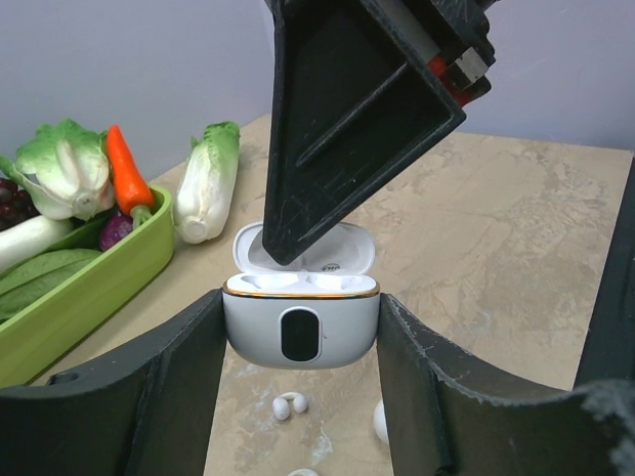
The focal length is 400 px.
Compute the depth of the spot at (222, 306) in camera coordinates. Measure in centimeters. Around 13.5cm
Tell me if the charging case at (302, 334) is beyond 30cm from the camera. Nope
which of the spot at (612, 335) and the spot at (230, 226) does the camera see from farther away The spot at (230, 226)
